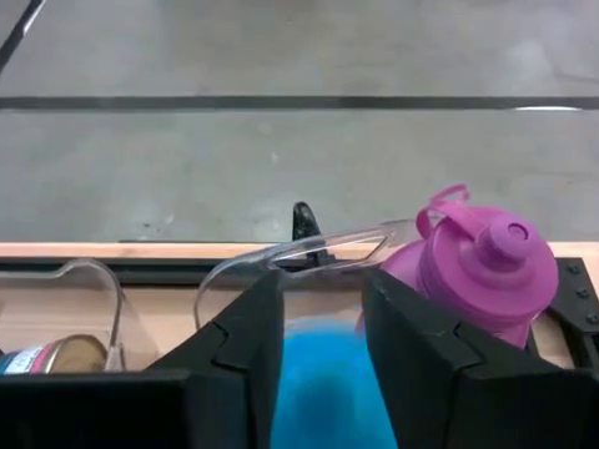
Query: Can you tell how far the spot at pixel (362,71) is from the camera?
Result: It's about 176.0 cm away.
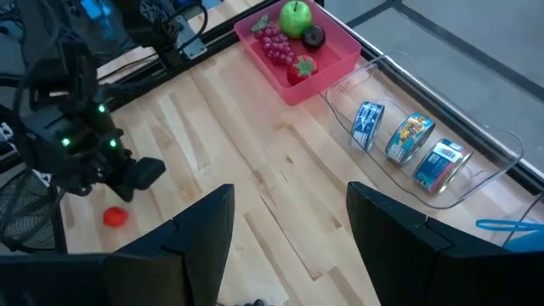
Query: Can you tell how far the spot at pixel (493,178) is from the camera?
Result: It's about 42.7 cm away.
